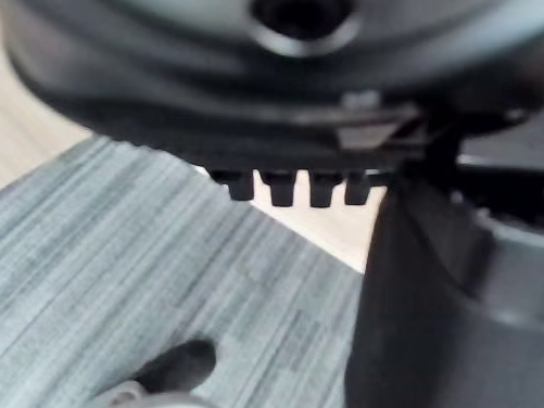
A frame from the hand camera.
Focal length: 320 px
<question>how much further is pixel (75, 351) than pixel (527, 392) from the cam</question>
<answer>That's about 17.3 in.</answer>
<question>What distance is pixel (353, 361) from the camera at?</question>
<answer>Roughly 2.6 in from the viewpoint.</answer>
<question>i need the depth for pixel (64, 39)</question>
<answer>2.3 in or so.</answer>
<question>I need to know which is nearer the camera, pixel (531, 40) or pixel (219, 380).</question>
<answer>The nearer one is pixel (531, 40).</answer>
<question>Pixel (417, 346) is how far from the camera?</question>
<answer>1.9 in from the camera.</answer>
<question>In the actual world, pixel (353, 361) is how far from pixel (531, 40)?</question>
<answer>~2.6 in</answer>
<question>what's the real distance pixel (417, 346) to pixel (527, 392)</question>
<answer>I get 0.6 in.</answer>
